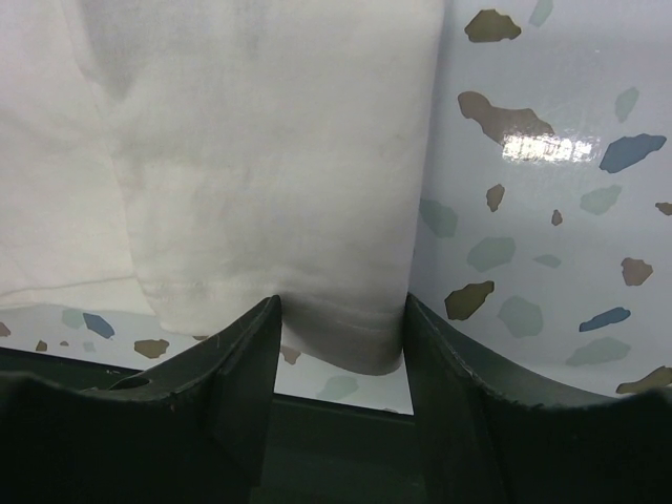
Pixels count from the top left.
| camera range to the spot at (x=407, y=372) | 0.13 m. |
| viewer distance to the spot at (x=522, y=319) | 0.14 m. |
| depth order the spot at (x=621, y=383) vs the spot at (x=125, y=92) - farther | The spot at (x=621, y=383). |
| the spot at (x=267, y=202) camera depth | 0.13 m. |
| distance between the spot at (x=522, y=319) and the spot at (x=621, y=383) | 0.05 m. |
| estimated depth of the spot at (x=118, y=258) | 0.16 m. |
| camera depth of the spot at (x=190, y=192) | 0.14 m. |
